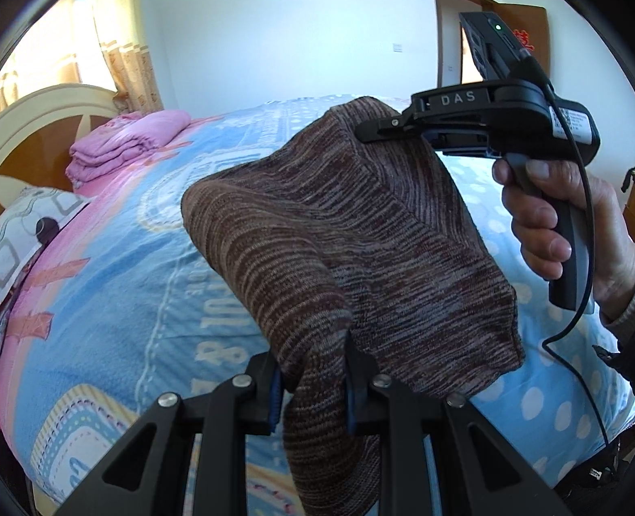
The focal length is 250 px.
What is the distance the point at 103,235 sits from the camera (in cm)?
35.3

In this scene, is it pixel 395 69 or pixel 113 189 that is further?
pixel 395 69

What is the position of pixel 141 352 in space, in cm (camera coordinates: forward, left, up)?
(16.6, 15.4, -8.1)

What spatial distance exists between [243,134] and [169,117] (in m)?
0.566

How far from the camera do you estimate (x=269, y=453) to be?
0.379 feet

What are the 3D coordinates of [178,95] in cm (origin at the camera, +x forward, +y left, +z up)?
(164.3, 124.3, 151.0)

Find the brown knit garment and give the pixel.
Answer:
[359, 254]

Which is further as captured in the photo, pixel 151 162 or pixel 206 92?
pixel 206 92

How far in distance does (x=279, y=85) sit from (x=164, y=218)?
78.82 inches

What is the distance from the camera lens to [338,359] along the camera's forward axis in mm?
83

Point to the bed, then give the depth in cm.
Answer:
[116,303], 21.4 cm

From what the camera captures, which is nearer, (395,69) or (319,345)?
(319,345)

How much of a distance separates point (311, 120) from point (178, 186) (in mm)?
522

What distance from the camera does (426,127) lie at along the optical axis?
5.14 inches

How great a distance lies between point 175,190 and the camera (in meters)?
0.446

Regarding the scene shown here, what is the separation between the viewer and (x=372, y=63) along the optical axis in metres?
1.669

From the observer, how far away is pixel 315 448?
2.90 inches

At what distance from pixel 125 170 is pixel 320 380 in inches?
35.69

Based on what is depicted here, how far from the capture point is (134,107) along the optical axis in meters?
0.955
